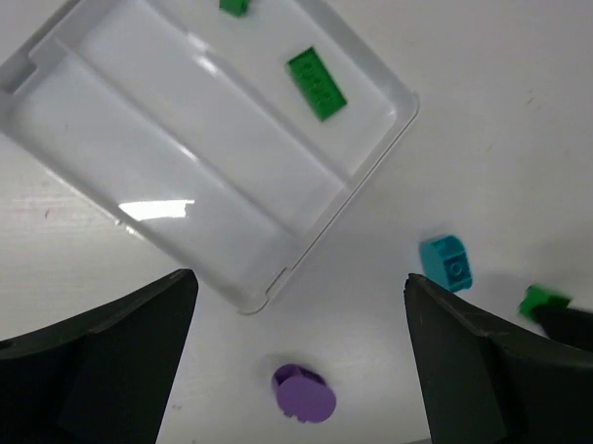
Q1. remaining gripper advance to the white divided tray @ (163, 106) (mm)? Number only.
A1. 225

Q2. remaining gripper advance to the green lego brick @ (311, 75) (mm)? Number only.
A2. 269

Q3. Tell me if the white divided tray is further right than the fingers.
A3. no

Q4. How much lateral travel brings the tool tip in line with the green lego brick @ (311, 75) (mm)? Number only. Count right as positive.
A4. 2

